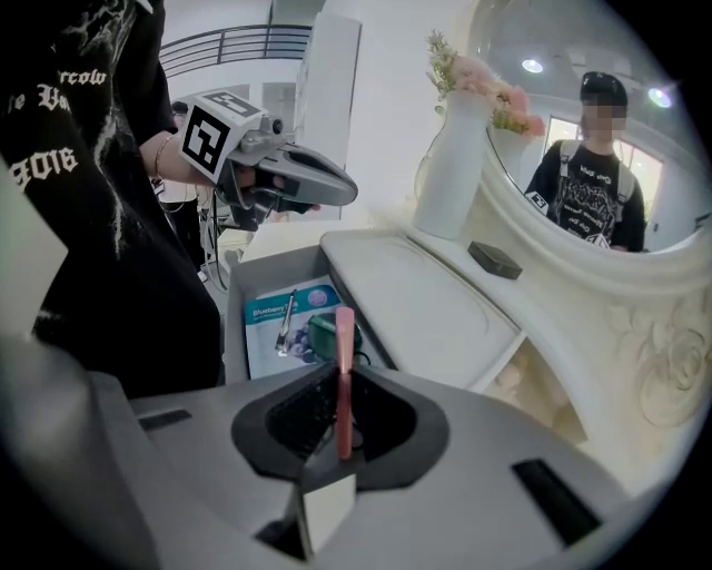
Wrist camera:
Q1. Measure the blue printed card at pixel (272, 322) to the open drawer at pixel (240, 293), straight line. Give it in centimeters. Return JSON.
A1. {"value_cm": 6.5}

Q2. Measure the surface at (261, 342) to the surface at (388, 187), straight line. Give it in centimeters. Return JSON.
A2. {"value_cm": 58.6}

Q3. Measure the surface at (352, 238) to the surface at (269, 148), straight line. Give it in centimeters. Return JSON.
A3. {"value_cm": 15.5}

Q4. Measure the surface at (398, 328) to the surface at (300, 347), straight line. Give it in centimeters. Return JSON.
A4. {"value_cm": 9.4}

